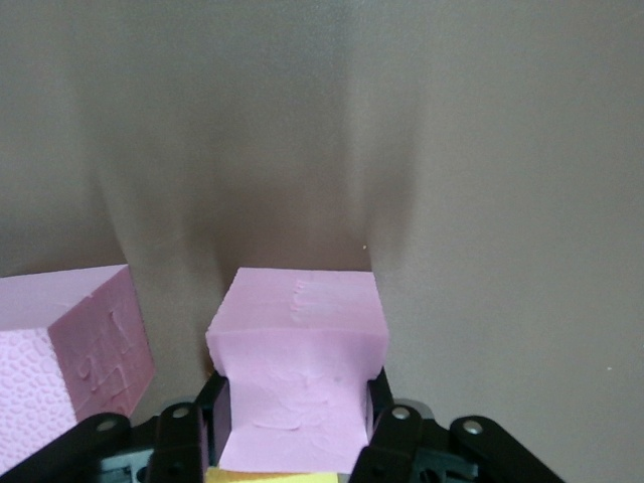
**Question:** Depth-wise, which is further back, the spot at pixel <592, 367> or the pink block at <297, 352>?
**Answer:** I'd go with the spot at pixel <592, 367>.

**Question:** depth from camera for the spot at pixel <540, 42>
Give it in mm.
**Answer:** I'd estimate 161 millimeters.

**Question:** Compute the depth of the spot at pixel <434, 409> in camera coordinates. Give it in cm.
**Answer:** Its depth is about 21.1 centimeters.

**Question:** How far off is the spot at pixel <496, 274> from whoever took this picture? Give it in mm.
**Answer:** I'd say 190 millimeters.

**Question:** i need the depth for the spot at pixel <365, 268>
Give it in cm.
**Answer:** It's 18.6 centimeters away.

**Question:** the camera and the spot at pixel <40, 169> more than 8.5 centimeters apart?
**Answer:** yes

